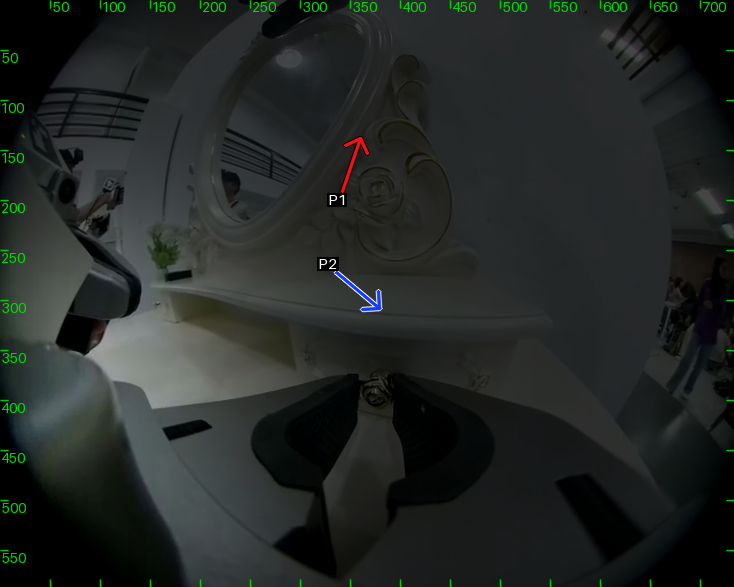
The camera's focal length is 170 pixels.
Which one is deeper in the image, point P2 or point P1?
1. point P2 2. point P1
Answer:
2
